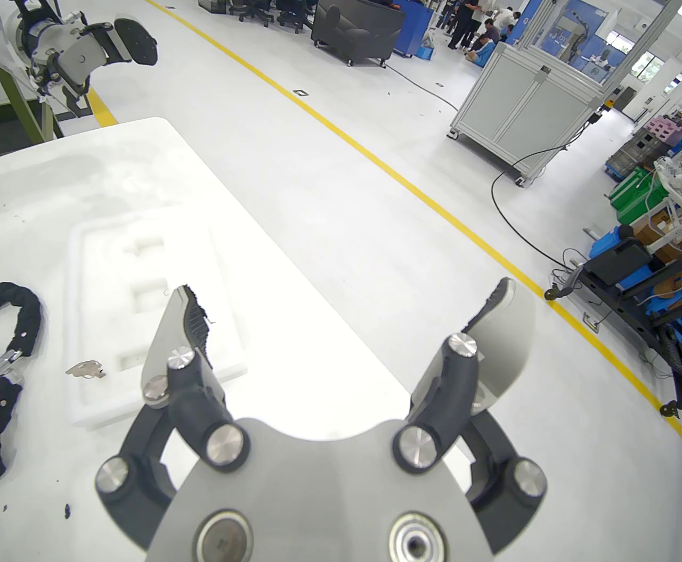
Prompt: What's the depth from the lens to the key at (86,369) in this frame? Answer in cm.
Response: 27 cm

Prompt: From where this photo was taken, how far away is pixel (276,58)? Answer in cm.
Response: 275 cm

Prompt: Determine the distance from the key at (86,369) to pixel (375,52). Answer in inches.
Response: 171 in

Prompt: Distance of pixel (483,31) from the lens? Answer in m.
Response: 4.60 m

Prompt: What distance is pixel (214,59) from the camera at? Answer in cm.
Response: 242 cm

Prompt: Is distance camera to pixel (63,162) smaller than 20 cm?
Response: nope

